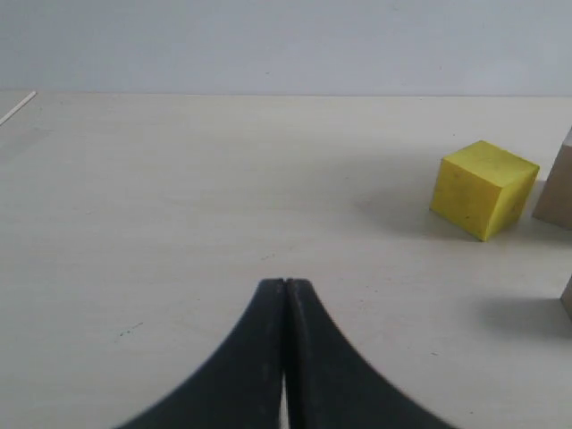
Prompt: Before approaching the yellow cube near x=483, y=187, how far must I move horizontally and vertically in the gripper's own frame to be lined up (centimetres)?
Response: right: 16.7 centimetres; down: 5.4 centimetres

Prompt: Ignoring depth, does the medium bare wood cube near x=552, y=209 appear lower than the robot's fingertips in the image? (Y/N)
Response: N

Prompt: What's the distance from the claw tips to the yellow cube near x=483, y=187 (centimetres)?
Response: about 30.8 centimetres

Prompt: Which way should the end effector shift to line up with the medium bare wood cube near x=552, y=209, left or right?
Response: right

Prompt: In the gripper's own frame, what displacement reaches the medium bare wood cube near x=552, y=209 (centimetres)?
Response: right: 25.2 centimetres; down: 8.9 centimetres; forward: 28.9 centimetres

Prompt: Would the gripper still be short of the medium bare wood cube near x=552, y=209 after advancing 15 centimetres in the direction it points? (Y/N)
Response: Y

